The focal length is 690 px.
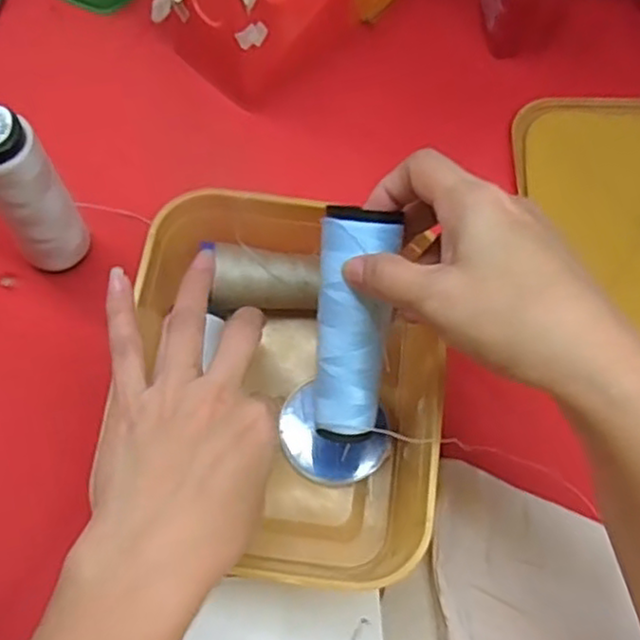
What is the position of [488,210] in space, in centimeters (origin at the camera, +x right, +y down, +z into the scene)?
(6.5, -4.2, 26.9)

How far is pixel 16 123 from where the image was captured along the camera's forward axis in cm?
33.0

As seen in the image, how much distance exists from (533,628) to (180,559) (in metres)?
0.210

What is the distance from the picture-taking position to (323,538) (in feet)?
1.241

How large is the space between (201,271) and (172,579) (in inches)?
5.99

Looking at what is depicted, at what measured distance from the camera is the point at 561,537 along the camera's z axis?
0.377m

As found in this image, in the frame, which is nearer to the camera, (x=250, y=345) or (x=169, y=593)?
(x=169, y=593)

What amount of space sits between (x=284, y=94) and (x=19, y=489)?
1.000 ft

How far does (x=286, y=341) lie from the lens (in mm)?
419

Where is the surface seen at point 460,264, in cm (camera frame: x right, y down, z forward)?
(5.4, -2.1, 26.9)

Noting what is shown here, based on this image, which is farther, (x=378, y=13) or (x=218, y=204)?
(x=378, y=13)

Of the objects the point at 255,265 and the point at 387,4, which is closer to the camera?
the point at 255,265

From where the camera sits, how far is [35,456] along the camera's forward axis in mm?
408

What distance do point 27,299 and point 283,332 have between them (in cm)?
16.1

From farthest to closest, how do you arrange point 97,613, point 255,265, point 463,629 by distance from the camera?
point 255,265, point 463,629, point 97,613

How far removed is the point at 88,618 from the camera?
24.0 centimetres

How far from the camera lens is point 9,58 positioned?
0.491 metres

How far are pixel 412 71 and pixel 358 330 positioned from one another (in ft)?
0.877

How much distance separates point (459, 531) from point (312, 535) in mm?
81

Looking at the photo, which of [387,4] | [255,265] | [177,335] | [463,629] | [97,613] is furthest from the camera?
[387,4]

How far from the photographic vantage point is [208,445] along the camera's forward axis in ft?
0.931

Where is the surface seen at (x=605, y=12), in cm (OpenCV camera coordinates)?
(22.0, -23.7, 54.3)

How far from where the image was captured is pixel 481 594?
14.43 inches
